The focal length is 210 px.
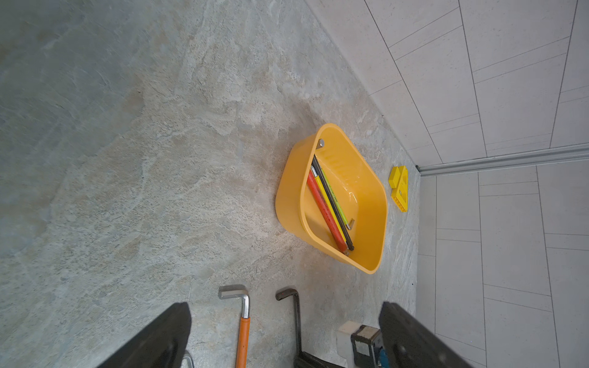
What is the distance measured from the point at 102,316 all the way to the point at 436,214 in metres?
0.947

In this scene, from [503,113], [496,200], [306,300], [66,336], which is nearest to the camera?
[66,336]

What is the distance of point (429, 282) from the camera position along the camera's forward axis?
2.398ft

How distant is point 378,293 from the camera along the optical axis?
509mm

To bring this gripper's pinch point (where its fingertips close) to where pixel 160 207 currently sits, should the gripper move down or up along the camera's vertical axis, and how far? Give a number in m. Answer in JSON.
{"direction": "up", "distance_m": 0.038}

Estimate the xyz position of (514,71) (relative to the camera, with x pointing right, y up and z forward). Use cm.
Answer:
(49.4, 24.6, 44.3)

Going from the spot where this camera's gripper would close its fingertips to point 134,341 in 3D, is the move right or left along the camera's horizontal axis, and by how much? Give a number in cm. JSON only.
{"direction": "left", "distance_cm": 5.0}

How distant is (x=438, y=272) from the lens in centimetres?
72.3

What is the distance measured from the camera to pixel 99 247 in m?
0.167

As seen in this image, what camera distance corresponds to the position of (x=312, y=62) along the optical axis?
0.378 metres

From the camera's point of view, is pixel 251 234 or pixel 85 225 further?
pixel 251 234

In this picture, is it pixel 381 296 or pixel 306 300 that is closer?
pixel 306 300

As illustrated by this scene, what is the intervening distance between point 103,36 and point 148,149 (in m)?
0.093

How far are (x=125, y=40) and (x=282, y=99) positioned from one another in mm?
194

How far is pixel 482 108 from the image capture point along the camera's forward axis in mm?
543

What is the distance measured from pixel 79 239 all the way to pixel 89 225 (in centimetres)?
1.1

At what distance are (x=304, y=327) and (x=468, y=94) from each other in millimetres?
635

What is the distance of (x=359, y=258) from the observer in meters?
0.390

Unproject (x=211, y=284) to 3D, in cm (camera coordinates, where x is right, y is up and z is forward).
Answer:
(-8.1, -9.4, 22.7)

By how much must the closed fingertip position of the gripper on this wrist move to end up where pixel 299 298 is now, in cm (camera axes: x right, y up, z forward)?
(2.1, -10.0, 21.9)

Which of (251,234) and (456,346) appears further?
(456,346)

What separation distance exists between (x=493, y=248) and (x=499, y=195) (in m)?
0.168

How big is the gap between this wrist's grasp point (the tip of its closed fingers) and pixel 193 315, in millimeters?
165

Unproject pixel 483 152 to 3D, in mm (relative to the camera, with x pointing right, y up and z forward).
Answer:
(669, 129, 693)

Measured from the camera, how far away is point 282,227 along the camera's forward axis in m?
0.304

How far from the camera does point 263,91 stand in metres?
0.295

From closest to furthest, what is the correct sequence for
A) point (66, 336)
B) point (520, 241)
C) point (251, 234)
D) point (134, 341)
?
1. point (134, 341)
2. point (66, 336)
3. point (251, 234)
4. point (520, 241)
